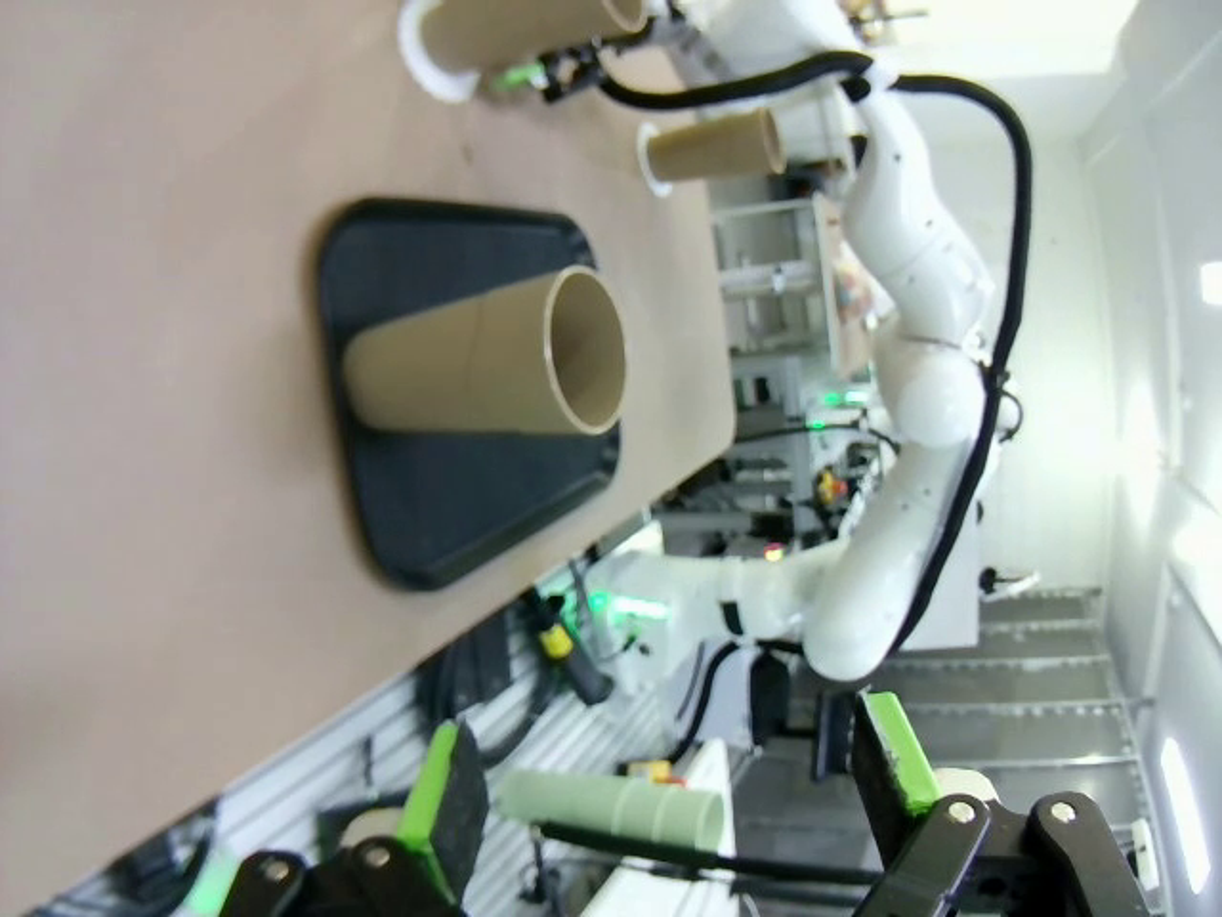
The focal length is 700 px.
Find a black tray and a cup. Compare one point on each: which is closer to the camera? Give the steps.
Black tray: pixel (447, 501), depth ~ 48.7 cm
Cup: pixel (520, 358), depth ~ 32.4 cm
Comparison: 32.4 < 48.7
Closer: cup
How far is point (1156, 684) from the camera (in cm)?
302.0
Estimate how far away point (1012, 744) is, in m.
3.464
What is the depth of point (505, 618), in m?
0.751
